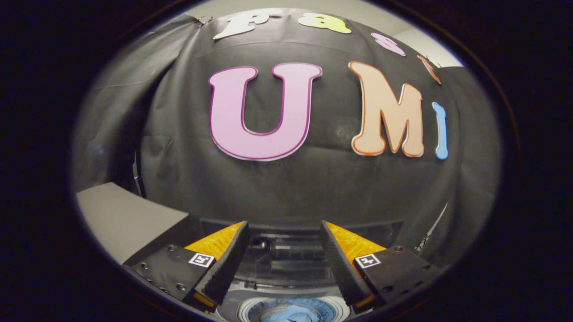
**Estimate depth: the black cloth wall seen at x=286, y=179. I need it in mm. Leave out the unit.**
352

**Can you tell how far point x=166, y=152 is from the camera? I need it in mm. Leave out the unit.**
353

**Guess how far point x=252, y=119 is from the lens. I need it in mm. Leave out the unit.**
324

**how far behind point x=380, y=108, depth-wise, is point x=379, y=205? I need it in mm. Leave out the unit.**
74

